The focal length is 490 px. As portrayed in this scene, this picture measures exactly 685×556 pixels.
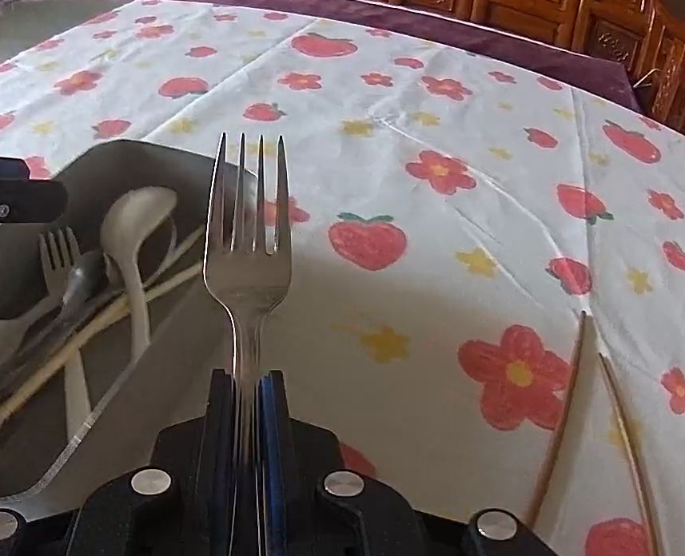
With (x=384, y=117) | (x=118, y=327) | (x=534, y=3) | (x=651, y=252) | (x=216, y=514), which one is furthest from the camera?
(x=534, y=3)

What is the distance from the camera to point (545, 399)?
0.24 meters

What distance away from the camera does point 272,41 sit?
1.800 ft

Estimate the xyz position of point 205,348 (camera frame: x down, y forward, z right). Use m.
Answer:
(0.035, 0.230, -0.065)

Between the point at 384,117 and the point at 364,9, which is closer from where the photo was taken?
the point at 384,117

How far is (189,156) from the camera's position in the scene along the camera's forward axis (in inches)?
10.53

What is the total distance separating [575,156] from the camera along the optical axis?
0.43 meters

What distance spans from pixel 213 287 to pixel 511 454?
0.17 meters

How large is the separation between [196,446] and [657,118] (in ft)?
3.46

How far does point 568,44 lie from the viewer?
40.88 inches

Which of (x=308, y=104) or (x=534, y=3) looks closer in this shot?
(x=308, y=104)

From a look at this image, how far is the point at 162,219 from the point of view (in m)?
0.26

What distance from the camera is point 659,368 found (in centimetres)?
26.5

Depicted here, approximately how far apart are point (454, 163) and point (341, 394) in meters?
0.23

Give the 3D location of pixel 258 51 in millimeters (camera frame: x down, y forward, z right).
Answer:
(-262, 521, -89)

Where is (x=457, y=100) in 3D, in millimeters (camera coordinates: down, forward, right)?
(-180, 477, 124)

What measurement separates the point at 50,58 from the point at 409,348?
22.17 inches

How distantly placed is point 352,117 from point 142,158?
20.9 centimetres

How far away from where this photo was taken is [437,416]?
0.23 meters

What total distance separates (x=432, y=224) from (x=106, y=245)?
0.21 m

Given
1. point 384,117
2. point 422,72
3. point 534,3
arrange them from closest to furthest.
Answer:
point 384,117, point 422,72, point 534,3

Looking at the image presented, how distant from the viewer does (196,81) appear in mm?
454

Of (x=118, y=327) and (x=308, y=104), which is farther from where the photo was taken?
(x=308, y=104)
